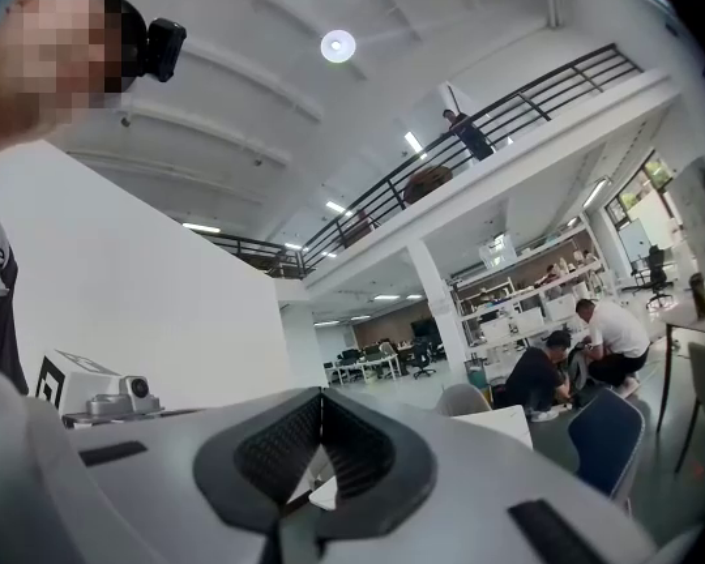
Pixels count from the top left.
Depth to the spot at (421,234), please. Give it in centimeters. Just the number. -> 266.3
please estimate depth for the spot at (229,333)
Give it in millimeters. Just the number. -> 1205
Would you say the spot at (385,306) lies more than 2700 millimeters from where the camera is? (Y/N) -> Y
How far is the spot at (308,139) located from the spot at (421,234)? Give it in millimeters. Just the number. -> 3728
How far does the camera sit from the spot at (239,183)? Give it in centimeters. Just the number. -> 458.5
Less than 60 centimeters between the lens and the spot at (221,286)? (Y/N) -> N
